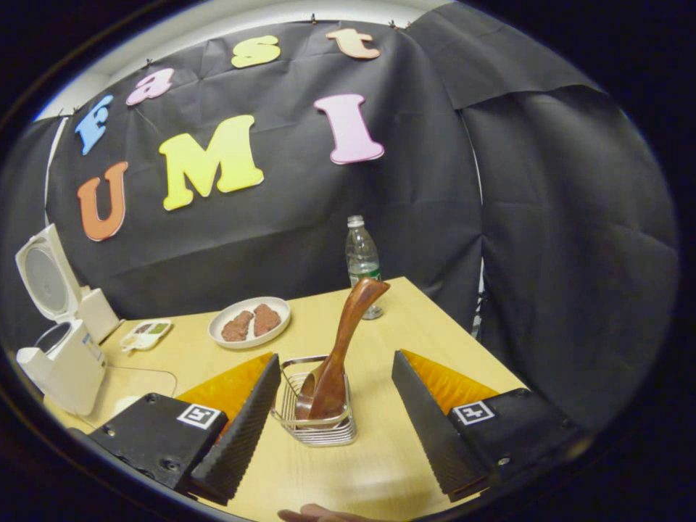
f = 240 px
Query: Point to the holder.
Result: (332,436)
